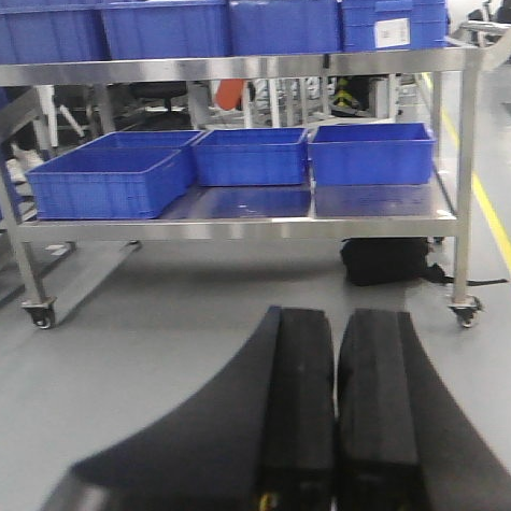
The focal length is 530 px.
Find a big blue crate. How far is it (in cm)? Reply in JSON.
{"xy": [357, 153], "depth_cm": 191.2}
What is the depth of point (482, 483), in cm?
6.8
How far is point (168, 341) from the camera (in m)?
1.726
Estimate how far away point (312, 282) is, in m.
2.043
